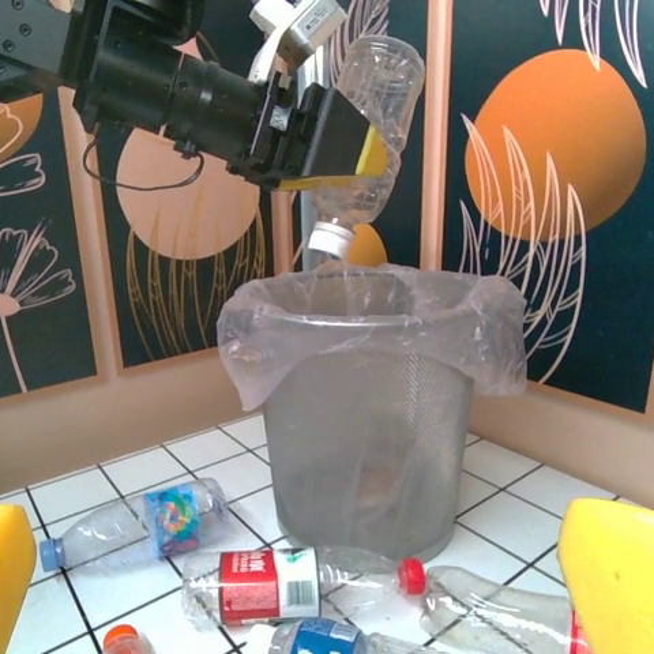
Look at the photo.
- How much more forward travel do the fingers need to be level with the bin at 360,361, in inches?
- 13.8 in
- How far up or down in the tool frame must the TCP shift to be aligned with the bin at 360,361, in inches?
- down by 6.5 in
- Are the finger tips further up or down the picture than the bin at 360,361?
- down
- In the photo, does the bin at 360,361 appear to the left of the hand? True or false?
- false
